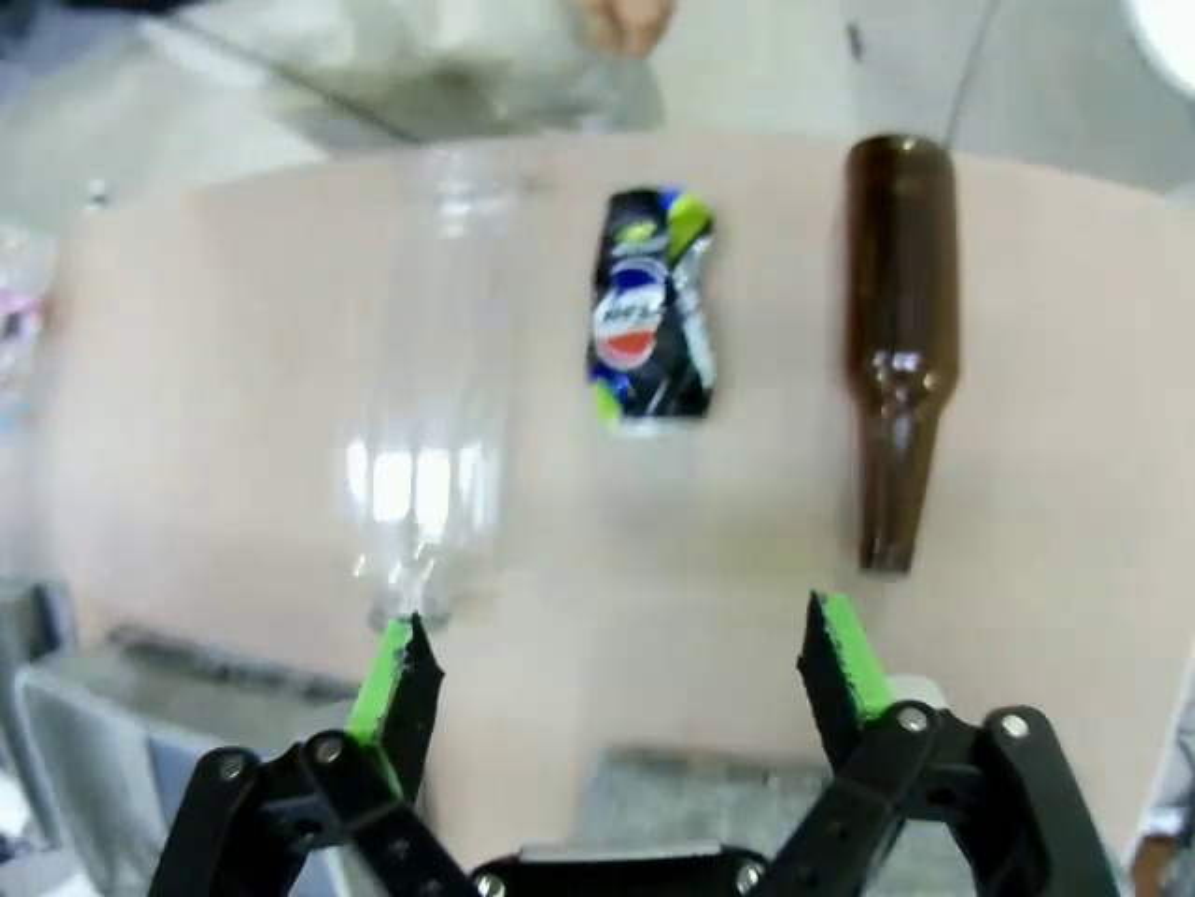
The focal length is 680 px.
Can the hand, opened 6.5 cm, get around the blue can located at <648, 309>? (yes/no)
Yes.

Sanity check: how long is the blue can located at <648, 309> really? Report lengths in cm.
About 10.6 cm.

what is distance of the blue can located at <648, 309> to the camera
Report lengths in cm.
About 28.3 cm.

